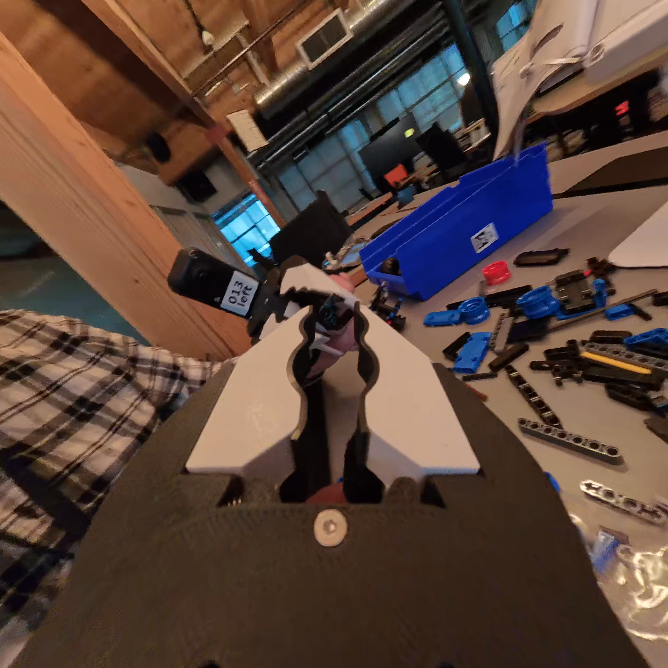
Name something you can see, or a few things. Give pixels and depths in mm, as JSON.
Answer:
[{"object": "grey bench", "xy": [596, 216], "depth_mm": 370}, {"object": "blue bin", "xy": [462, 231], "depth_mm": 435}]

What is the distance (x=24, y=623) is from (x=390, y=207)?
1947 mm

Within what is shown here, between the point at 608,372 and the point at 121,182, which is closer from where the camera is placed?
the point at 608,372

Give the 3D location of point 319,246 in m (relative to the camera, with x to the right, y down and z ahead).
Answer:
(-0.063, -0.381, 1.221)

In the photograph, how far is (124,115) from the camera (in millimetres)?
3602

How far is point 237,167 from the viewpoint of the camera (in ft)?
15.217

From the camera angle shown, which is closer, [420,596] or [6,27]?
[420,596]

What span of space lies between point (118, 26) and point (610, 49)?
12.115ft

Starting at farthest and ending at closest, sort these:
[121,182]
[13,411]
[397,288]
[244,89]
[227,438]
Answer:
[244,89] → [121,182] → [397,288] → [13,411] → [227,438]

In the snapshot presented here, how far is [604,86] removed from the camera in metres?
0.228

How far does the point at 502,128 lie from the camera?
1.225ft

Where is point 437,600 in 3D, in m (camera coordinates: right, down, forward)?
(0.015, 0.040, 0.042)

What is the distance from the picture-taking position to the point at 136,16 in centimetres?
271.4

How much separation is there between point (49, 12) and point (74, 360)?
3758 millimetres

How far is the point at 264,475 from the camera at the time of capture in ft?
0.218

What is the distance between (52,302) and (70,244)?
2943mm

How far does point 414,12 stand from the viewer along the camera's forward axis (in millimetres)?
4485

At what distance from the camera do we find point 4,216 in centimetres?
241.5
